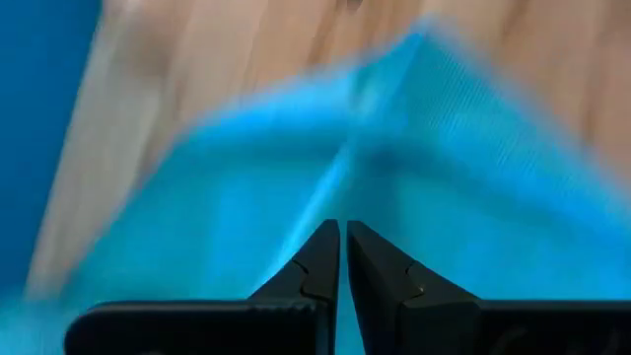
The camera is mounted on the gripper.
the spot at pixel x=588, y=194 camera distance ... 15 cm
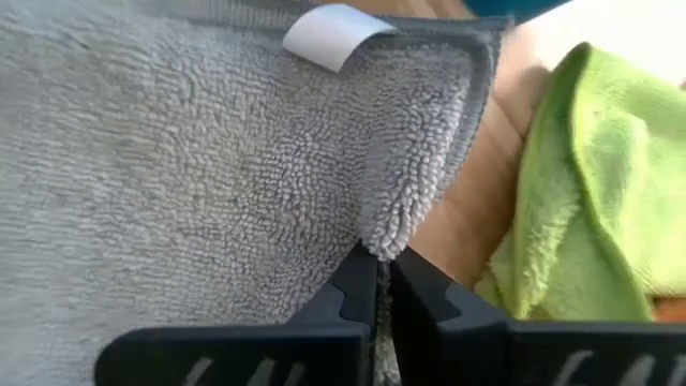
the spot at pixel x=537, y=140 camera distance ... 14 cm
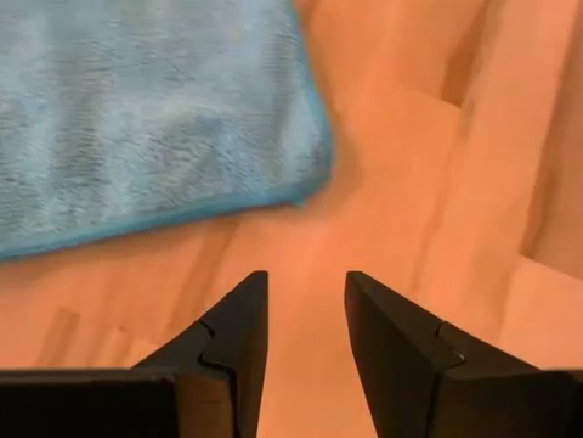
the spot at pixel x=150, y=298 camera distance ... 15 cm
